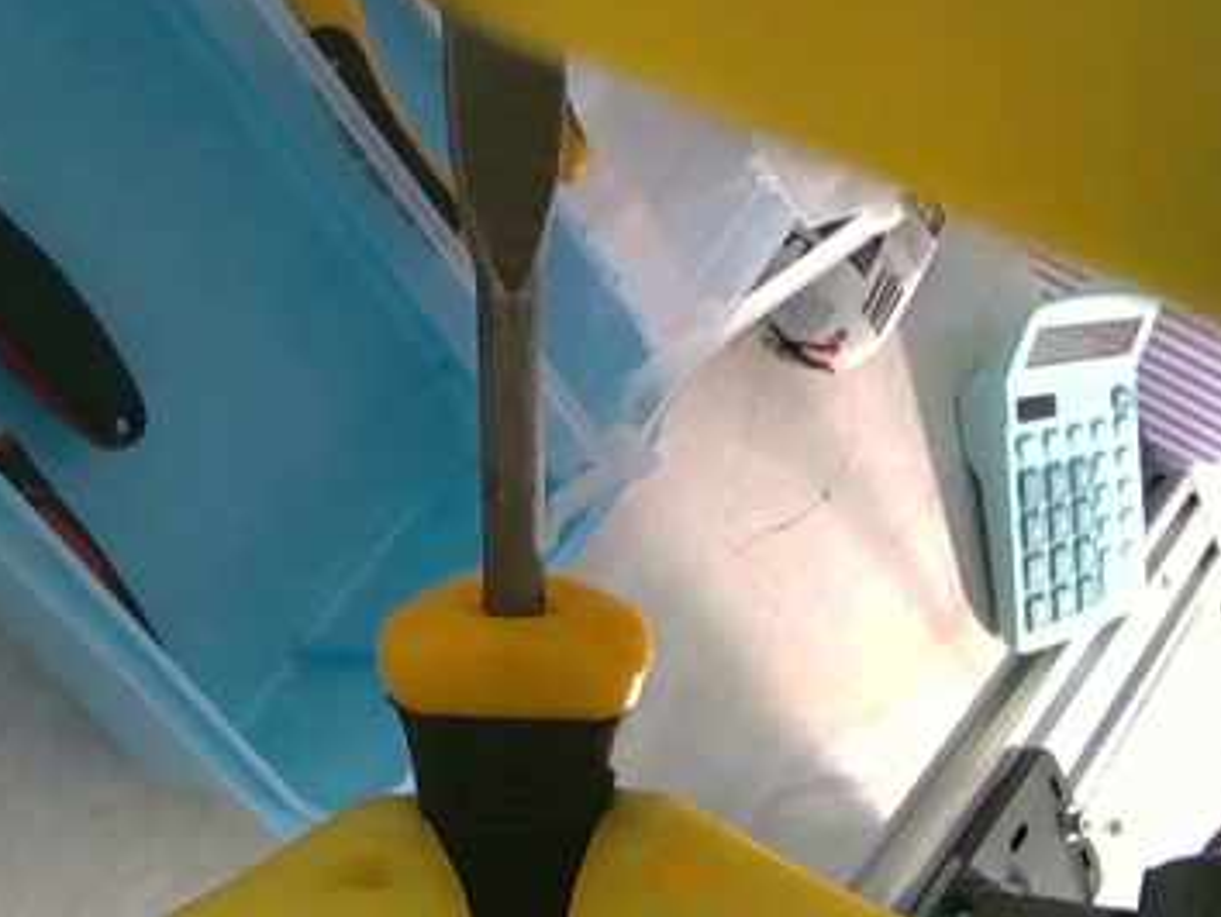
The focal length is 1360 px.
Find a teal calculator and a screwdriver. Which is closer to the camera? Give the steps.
Teal calculator: at (1060, 456), depth ≈ 57.1 cm
Screwdriver: at (512, 694), depth ≈ 8.3 cm
Depths: 8.3 < 57.1
Answer: screwdriver
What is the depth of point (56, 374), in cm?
29.8
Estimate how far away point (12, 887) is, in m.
0.291
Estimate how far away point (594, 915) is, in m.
0.073
